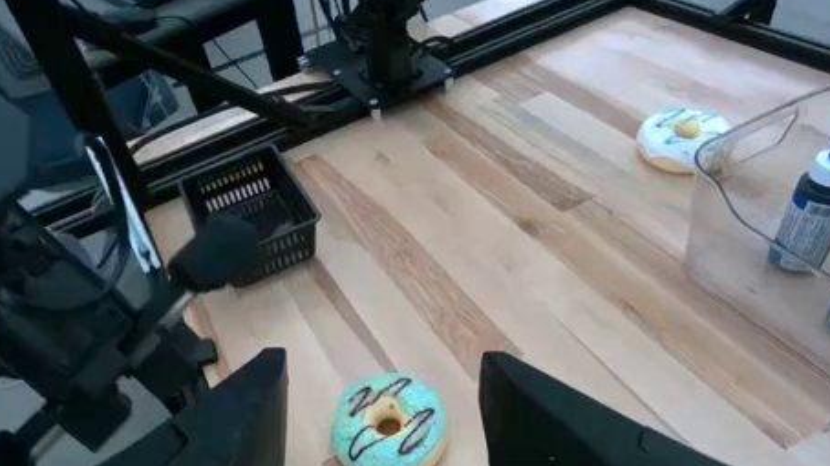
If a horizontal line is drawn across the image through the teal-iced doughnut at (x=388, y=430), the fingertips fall above it.
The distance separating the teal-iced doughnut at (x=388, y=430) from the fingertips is 0.321 meters.
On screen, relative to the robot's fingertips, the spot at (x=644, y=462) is lower.
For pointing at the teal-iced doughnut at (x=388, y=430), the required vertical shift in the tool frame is down.
